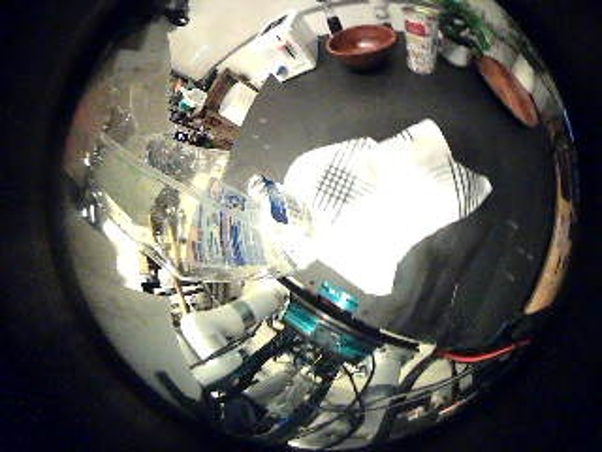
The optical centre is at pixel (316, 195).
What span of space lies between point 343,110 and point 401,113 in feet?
0.459

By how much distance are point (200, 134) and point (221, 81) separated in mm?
2519

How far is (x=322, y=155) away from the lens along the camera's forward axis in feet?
0.794

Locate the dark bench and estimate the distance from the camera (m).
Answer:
[377, 102], 0.288 m

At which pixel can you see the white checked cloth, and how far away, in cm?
(394, 204), 21.1 cm

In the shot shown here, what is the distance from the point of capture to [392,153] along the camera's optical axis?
8.07 inches

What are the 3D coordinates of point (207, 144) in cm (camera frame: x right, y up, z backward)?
(-215.5, 88.0, -217.5)

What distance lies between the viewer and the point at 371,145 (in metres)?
0.216

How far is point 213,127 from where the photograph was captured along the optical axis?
0.937 meters

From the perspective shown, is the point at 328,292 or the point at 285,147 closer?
the point at 328,292

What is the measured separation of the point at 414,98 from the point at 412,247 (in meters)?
0.323

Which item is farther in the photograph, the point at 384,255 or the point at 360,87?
the point at 360,87

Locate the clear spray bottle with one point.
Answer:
(211, 230)

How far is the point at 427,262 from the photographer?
20.3cm

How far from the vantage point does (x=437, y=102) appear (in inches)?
8.90

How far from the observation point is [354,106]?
311mm

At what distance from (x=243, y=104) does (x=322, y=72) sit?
0.735 m

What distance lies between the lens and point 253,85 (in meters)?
1.034

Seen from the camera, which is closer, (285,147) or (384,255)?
(384,255)

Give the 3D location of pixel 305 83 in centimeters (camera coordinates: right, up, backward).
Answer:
(-4.8, 34.8, -39.4)
